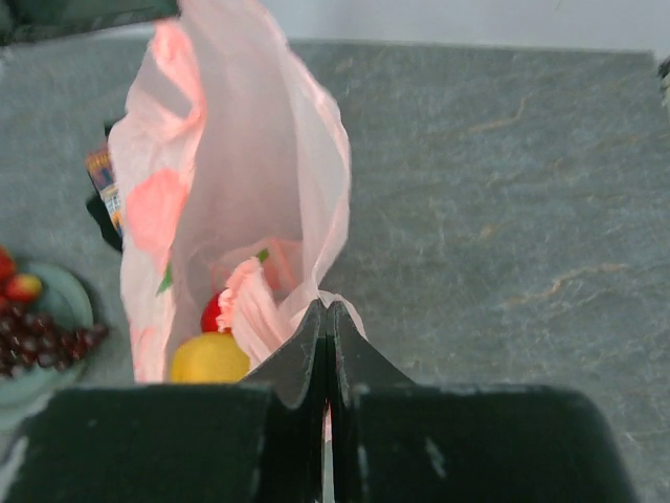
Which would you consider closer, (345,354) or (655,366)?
(345,354)

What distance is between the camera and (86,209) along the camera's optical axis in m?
0.619

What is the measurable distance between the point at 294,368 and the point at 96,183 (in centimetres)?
60.1

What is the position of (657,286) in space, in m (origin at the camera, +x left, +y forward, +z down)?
(-0.422, 0.526, 0.044)

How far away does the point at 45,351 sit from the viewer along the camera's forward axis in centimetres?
47.9

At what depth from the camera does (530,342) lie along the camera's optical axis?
0.513 meters

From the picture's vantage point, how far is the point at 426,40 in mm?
678

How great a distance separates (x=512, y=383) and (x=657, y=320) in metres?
0.205

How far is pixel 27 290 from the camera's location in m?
0.540

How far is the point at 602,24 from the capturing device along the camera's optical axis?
614 millimetres

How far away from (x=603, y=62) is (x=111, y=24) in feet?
2.374

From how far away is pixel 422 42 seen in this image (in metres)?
0.682

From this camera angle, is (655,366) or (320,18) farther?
(320,18)

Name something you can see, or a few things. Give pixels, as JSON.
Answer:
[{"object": "yellow lemon-like fruit", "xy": [207, 359]}, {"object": "red fruit", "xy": [217, 312]}]

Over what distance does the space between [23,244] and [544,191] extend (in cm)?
77.0

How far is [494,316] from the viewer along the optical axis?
526 mm

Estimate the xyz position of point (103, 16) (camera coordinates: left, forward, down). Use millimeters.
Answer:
(116, 203, -119)

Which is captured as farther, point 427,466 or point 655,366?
point 655,366
